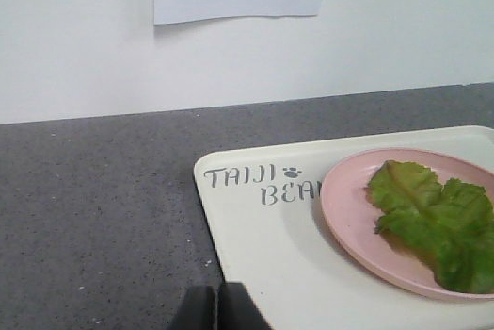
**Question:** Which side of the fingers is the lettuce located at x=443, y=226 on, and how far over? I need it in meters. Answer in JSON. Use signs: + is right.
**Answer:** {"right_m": 0.216}

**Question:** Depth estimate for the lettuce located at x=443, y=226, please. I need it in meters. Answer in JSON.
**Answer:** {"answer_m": 0.429}

